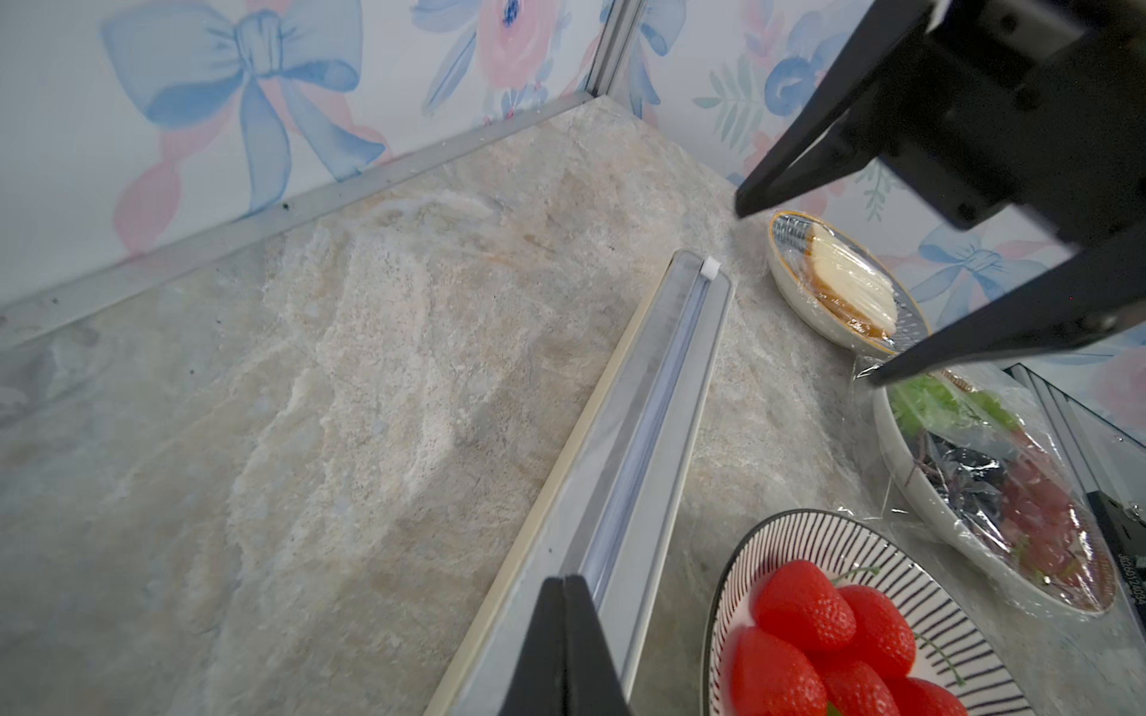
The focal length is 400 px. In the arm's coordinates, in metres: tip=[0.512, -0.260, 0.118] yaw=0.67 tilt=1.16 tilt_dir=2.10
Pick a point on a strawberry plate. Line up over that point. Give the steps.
Strawberry plate: pixel (813, 535)
Where the gripper would land: (521, 620)
Error right in the picture ≈ 0.176 m
Error up in the picture ≈ 0.050 m
Picture right, in the arm's axes = (cos(yaw), sin(yaw)) = (cos(0.67), sin(0.67)) = (0.784, 0.621)
Picture up, in the arm's axes = (-sin(yaw), cos(yaw)) = (-0.621, 0.784)
Move = error right × picture right + error up × picture up = 0.176 × (0.784, 0.621) + 0.050 × (-0.621, 0.784) = (0.107, 0.148) m
Goal = tip + move = (0.512, -0.260) + (0.107, 0.148) = (0.619, -0.112) m
Distance to move = √(0.107² + 0.148²) = 0.183 m
Lined up already (within 0.02 m)? 0.183 ≥ 0.02, so no
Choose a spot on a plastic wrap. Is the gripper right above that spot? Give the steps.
Plastic wrap: pixel (841, 292)
Where the gripper would land: (521, 620)
Error right in the picture ≈ 0.310 m
Error up in the picture ≈ 0.276 m
Picture right, in the arm's axes = (cos(yaw), sin(yaw)) = (cos(0.67), sin(0.67)) = (0.784, 0.621)
Picture up, in the arm's axes = (-sin(yaw), cos(yaw)) = (-0.621, 0.784)
Move = error right × picture right + error up × picture up = 0.310 × (0.784, 0.621) + 0.276 × (-0.621, 0.784) = (0.072, 0.409) m
Goal = tip + move = (0.512, -0.260) + (0.072, 0.409) = (0.584, 0.149) m
Distance to move = √(0.072² + 0.409²) = 0.415 m
Lined up (within 0.02 m)? 0.415 ≥ 0.02, so no
